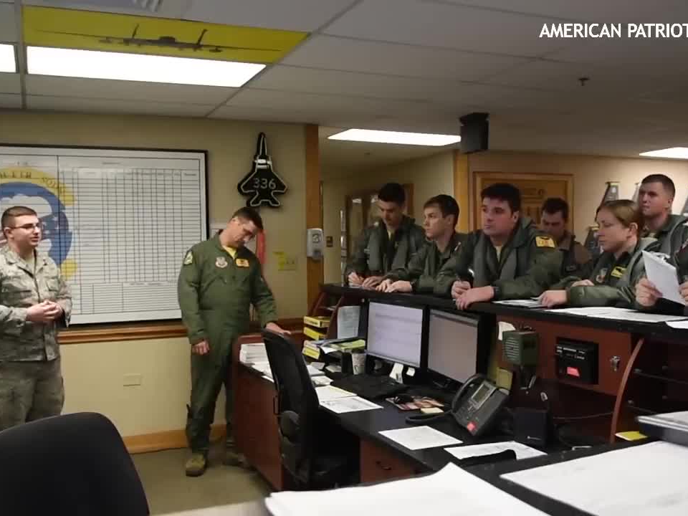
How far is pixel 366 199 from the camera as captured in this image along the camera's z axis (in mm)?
9112

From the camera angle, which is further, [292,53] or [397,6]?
[292,53]

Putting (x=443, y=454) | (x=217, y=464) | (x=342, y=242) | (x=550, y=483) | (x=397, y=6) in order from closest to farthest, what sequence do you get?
(x=550, y=483)
(x=443, y=454)
(x=397, y=6)
(x=217, y=464)
(x=342, y=242)

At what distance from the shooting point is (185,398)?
5.01 m

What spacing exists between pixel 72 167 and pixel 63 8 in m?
2.28

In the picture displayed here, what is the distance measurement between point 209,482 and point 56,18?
109 inches

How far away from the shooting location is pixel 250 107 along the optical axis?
4626 mm

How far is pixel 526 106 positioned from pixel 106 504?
13.2 feet

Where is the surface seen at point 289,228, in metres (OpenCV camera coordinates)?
(-0.42, -0.23, 5.31)

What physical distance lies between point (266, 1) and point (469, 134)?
2.75 meters

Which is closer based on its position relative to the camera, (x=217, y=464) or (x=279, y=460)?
(x=279, y=460)

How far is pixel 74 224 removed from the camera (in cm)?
479

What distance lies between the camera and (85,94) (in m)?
4.17

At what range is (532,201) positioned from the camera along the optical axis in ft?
24.5

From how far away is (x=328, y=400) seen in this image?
297cm

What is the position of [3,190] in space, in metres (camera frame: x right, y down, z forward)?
(-2.26, -0.45, 4.62)

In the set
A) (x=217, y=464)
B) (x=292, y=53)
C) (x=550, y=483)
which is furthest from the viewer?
(x=217, y=464)

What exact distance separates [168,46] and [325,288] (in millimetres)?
1703

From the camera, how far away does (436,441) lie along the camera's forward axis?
2252 millimetres

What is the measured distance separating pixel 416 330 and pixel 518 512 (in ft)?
7.85

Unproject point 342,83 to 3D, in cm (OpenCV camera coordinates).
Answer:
(-1, -100, 395)

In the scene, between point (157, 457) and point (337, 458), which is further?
point (157, 457)

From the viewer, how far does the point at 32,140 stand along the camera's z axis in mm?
4677
